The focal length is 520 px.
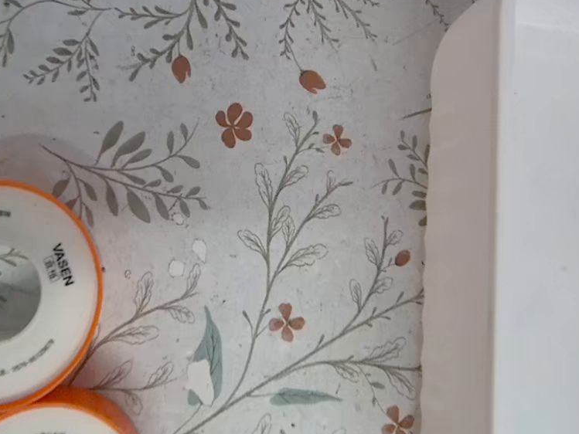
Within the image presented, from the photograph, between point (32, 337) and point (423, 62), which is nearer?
point (32, 337)

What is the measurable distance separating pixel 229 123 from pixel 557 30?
160 mm

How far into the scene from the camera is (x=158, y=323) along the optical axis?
203 millimetres

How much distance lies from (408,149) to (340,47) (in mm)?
52

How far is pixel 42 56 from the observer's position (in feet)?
0.633

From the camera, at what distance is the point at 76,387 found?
194 millimetres

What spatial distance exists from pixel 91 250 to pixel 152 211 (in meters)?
0.033

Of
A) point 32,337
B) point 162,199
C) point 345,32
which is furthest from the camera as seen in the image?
point 345,32

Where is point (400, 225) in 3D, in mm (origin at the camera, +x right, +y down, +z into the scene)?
(46, 3, 230)

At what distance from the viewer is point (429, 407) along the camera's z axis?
8.61 inches

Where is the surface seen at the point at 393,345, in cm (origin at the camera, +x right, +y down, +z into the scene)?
(4.2, 5.0, 22.7)

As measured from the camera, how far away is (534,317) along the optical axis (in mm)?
236

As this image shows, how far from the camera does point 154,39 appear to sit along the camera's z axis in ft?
0.672

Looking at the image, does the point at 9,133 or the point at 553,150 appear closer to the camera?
the point at 9,133

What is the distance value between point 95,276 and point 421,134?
5.81 inches

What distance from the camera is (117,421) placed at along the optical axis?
182 mm

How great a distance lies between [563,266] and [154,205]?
7.03 inches

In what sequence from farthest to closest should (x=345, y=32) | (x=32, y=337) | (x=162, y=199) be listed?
(x=345, y=32), (x=162, y=199), (x=32, y=337)

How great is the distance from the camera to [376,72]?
0.230m

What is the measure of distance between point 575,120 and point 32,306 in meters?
0.244

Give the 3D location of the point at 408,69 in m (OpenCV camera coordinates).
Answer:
(0.052, -0.062, 0.234)

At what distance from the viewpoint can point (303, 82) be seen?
22.1 cm
